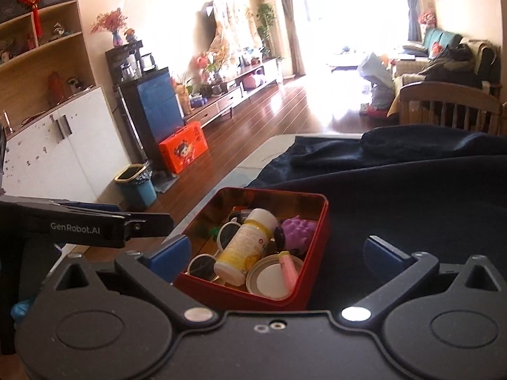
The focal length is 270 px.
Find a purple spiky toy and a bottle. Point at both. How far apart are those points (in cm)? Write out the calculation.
Purple spiky toy: pixel (298, 231), depth ~ 33.6 cm
Bottle: pixel (247, 247), depth ~ 32.7 cm
Gap in the image plane ~ 6.8 cm
Depth gap = 33.6 - 32.7 = 0.9 cm
Distance = sqrt(gap in the image plane**2 + depth gap**2) = sqrt(6.8**2 + 0.9**2) = 6.9 cm
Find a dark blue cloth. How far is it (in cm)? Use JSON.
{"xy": [452, 193], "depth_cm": 38.8}
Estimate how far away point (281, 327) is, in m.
0.054
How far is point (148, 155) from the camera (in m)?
2.149
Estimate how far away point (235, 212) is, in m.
0.406
